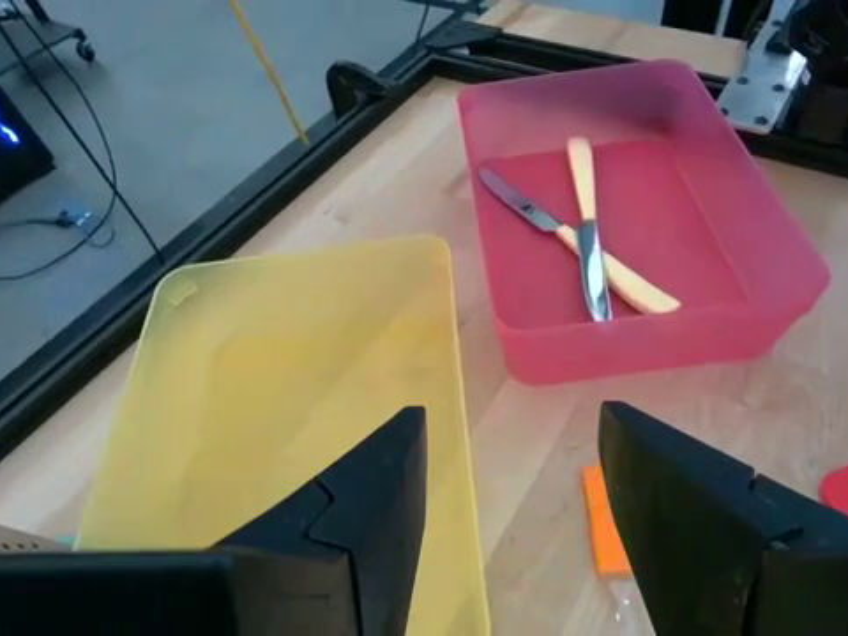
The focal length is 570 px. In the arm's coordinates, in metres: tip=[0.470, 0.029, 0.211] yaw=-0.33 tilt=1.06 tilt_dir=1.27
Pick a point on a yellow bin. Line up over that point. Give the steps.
Yellow bin: at (299, 343)
Spot straight below the gripper: below the picture
Offset right in the picture ≈ -0.132 m
Offset up in the picture ≈ 0.194 m
Picture right, in the arm's axes = (cos(yaw), sin(yaw)) = (cos(-0.33), sin(-0.33)) = (0.946, -0.324)
Picture up, in the arm's axes = (-sin(yaw), cos(yaw)) = (0.324, 0.946)
Move = offset right · picture right + offset up · picture up = -0.132 · (0.946, -0.324) + 0.194 · (0.324, 0.946) = (-0.062, 0.226) m
Target = tip + move = (0.470, 0.029) + (-0.062, 0.226) = (0.408, 0.255) m
Length of the move = √((-0.062)² + 0.226²) = 0.234 m
Lined up to begin with (within 0.02 m)? 0.234 ≥ 0.02, so no
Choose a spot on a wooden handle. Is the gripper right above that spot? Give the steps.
Wooden handle: at (640, 294)
Spot straight below the gripper: below the picture
Offset right in the picture ≈ 0.103 m
Offset up in the picture ≈ 0.206 m
Picture right, in the arm's axes = (cos(yaw), sin(yaw)) = (cos(-0.33), sin(-0.33)) = (0.946, -0.324)
Picture up, in the arm's axes = (-sin(yaw), cos(yaw)) = (0.324, 0.946)
Move = offset right · picture right + offset up · picture up = 0.103 · (0.946, -0.324) + 0.206 · (0.324, 0.946) = (0.164, 0.162) m
Target = tip + move = (0.470, 0.029) + (0.164, 0.162) = (0.634, 0.191) m
Length of the move = √(0.164² + 0.162²) = 0.231 m
Lined up (within 0.02 m)? 0.231 ≥ 0.02, so no
